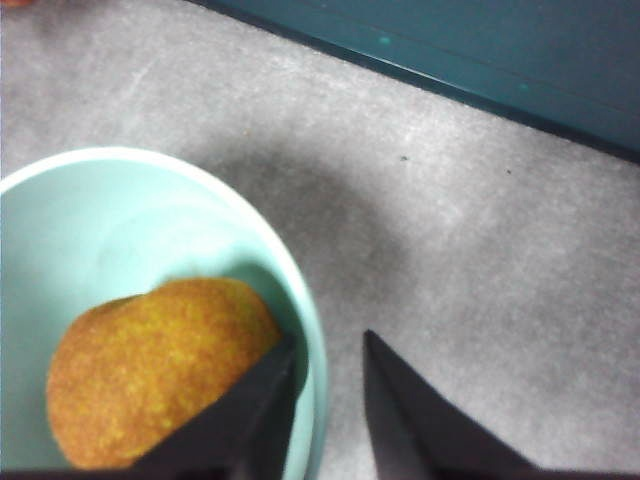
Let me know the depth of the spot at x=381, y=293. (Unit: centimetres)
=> About 15.3 cm
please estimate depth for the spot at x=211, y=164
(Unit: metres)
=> About 0.170 m
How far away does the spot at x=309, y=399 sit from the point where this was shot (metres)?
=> About 0.119 m
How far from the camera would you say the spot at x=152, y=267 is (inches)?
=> About 5.9 in
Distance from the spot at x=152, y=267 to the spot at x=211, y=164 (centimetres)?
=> About 4.5 cm
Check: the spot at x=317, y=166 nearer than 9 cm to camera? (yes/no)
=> No
